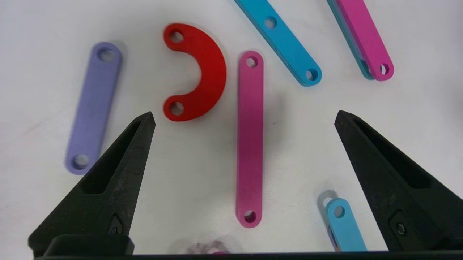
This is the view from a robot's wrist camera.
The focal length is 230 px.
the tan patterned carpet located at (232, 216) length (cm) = not found
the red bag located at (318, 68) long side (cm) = not found
